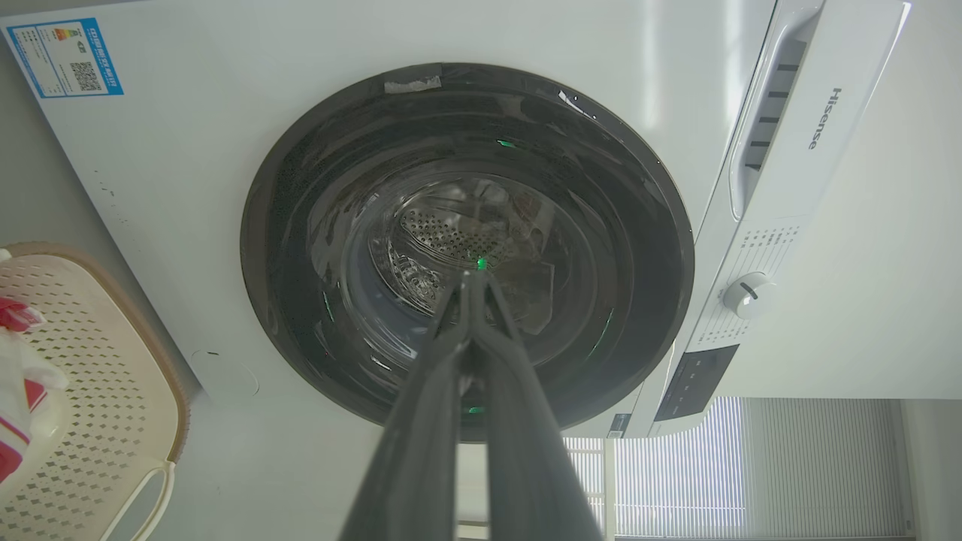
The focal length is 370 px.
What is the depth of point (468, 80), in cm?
31.5
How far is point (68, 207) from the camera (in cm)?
42.7
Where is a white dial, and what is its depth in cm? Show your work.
Position in the image: (749, 294)
Edges: (735, 313), (766, 277)
Apparent span = sqrt((766 - 735)^2 + (313 - 277)^2) = 48 px
Real span: about 5.5 cm
Distance from the camera = focal length * real span / apparent span = 370 * 5.5 / 48 = 42.4 cm
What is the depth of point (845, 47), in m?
0.31
